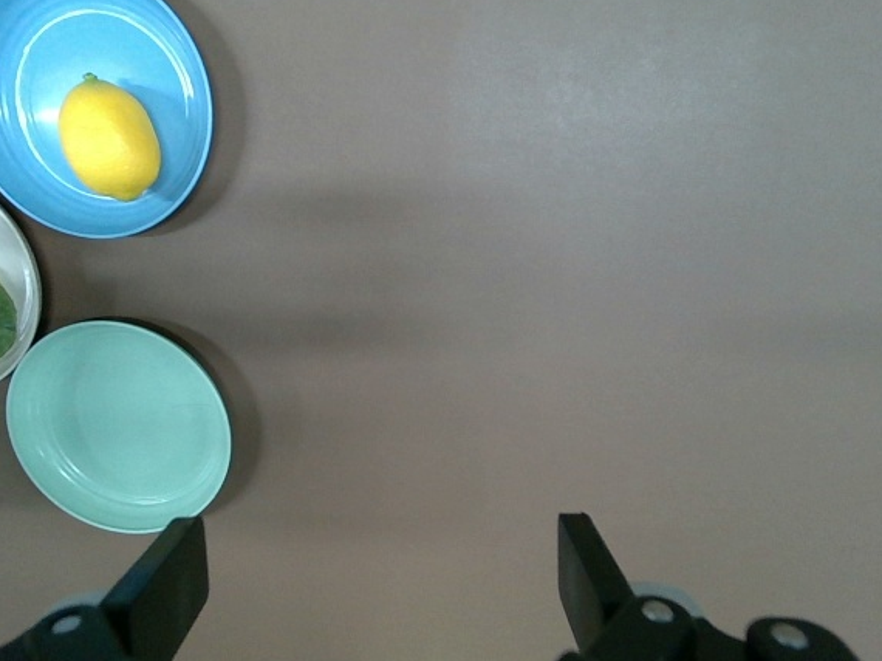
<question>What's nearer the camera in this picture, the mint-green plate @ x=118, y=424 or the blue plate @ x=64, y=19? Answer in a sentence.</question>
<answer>Comparing the mint-green plate @ x=118, y=424 and the blue plate @ x=64, y=19, the smaller distance from the camera belongs to the blue plate.</answer>
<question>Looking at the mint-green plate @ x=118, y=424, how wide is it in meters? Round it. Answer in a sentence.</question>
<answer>The width of the mint-green plate @ x=118, y=424 is 0.20 metres.</answer>
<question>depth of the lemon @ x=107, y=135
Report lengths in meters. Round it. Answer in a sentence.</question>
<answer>The estimated depth of the lemon @ x=107, y=135 from the camera is 0.41 metres.</answer>
